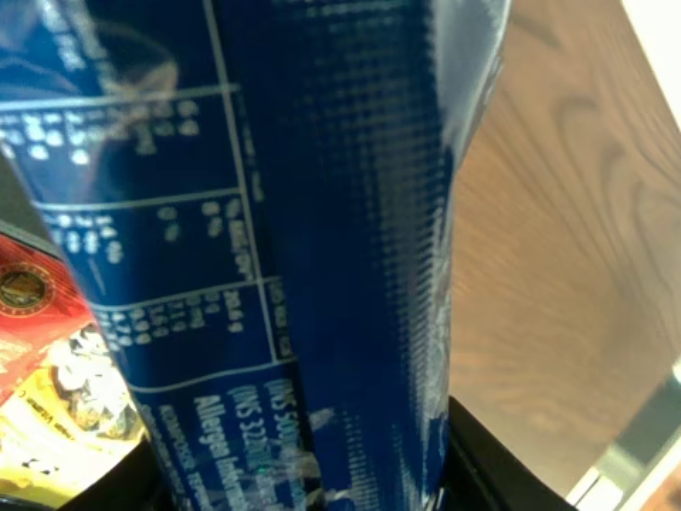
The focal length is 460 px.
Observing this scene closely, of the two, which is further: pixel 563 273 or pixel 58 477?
pixel 563 273

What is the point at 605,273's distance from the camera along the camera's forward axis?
0.530 meters

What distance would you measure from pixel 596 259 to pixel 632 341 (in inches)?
7.62

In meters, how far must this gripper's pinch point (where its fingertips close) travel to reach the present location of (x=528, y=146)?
0.366

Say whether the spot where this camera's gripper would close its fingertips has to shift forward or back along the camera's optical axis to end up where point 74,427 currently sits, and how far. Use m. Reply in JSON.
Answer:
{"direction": "forward", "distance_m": 0.164}

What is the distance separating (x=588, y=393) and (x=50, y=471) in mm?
625

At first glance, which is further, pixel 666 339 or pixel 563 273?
pixel 666 339

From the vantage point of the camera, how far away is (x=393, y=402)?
0.208 ft

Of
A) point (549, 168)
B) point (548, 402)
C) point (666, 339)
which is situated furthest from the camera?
point (666, 339)

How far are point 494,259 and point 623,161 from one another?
170 millimetres

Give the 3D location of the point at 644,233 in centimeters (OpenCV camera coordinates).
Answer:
(34.3, -2.5, 53.4)

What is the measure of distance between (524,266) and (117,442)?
380 mm

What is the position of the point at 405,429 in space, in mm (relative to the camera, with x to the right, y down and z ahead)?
(9, 25, 66)

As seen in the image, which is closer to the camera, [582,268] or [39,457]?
[39,457]

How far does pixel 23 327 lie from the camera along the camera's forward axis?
21.9 cm

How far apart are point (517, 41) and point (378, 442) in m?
0.362

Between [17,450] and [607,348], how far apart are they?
635 mm

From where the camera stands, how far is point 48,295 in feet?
0.730

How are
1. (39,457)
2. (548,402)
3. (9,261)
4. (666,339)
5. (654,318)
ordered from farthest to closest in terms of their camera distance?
(666,339) → (654,318) → (548,402) → (39,457) → (9,261)

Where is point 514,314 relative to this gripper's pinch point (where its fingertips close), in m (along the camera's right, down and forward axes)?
(0.184, 0.027, 0.388)

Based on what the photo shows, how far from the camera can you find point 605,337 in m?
0.589

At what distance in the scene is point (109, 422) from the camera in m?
0.268

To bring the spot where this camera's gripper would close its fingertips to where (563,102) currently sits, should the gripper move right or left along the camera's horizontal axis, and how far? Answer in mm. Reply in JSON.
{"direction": "right", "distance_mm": 194}

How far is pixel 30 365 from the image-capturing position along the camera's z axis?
0.782ft

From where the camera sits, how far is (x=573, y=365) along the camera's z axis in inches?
22.92

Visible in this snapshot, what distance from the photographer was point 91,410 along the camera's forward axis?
10.34 inches

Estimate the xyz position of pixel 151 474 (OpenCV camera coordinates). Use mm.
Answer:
(-26, 30, 61)
